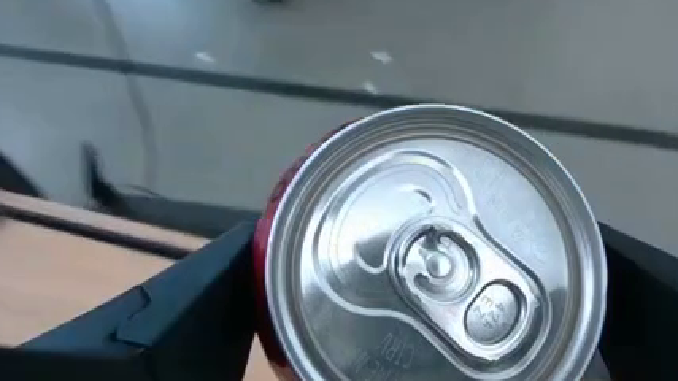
gripper tip distance to the cola can @ (432, 265) (centimeters) = 2.5
